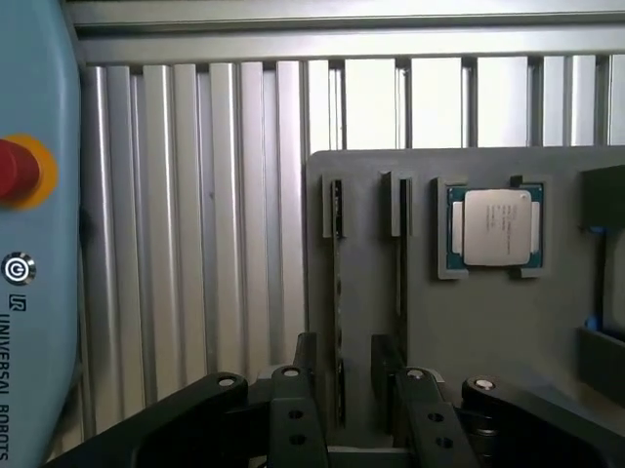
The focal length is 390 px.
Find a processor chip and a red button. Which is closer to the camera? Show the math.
Processor chip: pixel (493, 226), depth ≈ 21.1 cm
Red button: pixel (19, 171), depth ≈ 17.7 cm
Compare the depths: 17.7 < 21.1
Answer: red button
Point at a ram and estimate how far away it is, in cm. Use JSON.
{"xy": [337, 292], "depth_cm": 20.8}
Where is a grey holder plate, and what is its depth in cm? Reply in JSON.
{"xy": [487, 323], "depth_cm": 22.8}
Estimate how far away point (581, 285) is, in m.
0.226
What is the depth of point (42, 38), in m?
0.190
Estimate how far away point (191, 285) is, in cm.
23.9
